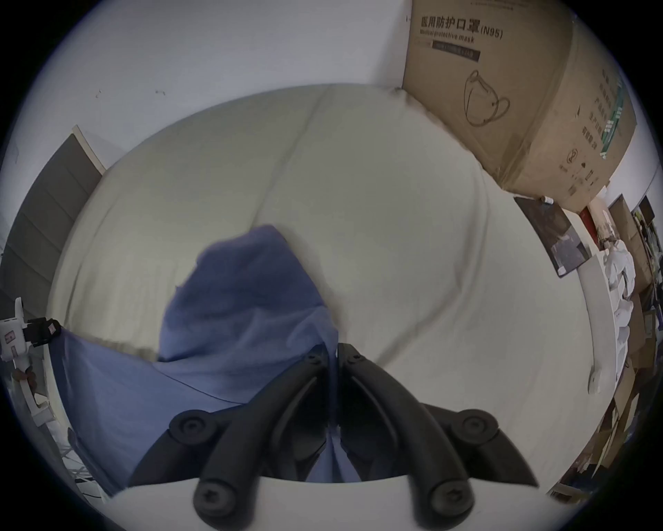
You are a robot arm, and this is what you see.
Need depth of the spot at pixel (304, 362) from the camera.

0.086m

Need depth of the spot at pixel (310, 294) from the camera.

0.164m

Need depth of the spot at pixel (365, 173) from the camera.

0.240m

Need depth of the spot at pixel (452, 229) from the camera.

0.201m

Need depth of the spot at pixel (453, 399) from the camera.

0.125m

